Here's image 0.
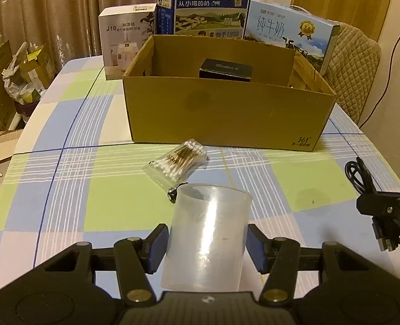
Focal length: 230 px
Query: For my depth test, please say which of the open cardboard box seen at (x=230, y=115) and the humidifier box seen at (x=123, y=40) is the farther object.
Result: humidifier box
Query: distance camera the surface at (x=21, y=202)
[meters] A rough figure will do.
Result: 0.29
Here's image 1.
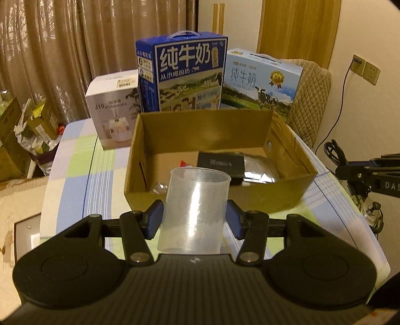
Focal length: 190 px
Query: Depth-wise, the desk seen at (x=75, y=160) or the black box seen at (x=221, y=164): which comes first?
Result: black box
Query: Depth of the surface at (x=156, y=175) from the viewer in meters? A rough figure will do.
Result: 0.44
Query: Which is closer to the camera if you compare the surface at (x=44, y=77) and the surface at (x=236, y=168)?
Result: surface at (x=236, y=168)
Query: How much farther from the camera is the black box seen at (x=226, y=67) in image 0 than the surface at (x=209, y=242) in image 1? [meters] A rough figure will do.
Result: 0.21
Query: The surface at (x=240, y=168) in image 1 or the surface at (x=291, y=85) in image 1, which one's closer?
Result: surface at (x=240, y=168) in image 1
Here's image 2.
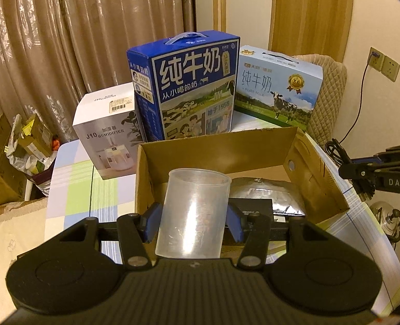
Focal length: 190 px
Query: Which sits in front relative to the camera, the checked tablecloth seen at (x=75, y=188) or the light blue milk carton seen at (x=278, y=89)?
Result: checked tablecloth
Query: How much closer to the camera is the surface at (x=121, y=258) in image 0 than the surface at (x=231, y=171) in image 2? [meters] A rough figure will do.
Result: 0.37
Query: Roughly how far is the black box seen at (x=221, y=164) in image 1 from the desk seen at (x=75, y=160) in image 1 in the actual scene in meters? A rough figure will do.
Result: 0.42
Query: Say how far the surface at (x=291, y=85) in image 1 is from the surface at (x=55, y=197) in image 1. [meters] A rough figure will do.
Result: 0.75
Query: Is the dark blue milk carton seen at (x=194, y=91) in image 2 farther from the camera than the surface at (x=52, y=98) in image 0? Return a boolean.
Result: False
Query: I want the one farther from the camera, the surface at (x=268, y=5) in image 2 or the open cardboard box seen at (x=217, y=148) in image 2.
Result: surface at (x=268, y=5) in image 2
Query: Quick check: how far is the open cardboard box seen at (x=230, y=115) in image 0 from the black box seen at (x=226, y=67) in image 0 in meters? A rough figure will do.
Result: 0.07
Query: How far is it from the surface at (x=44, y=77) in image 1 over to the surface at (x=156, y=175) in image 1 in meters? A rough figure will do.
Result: 1.43
